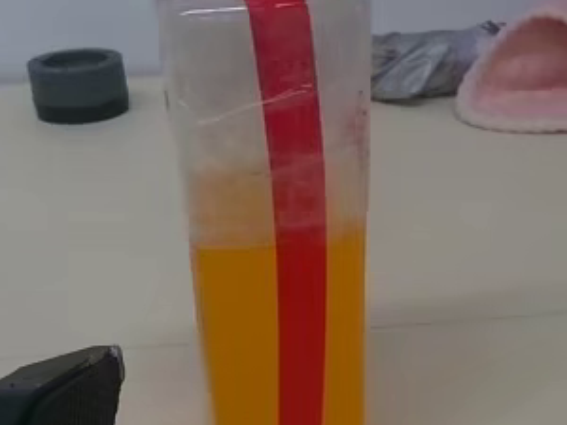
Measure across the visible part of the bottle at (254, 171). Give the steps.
True size ~ 4.1 cm
Edge pixels: (183, 176), (368, 165)
Apparent size = sqrt((368 - 183)**2 + (176 - 165)**2) = 185 px
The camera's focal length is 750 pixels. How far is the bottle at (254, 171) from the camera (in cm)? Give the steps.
Depth = focal length * true size / apparent size = 750 * 4.1 / 185 = 16.6 cm
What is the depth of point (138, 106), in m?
0.535
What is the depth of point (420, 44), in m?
0.519
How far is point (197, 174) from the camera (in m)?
0.163
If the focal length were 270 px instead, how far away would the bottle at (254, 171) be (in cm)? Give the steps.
Depth = focal length * true size / apparent size = 270 * 4.1 / 185 = 6.0 cm
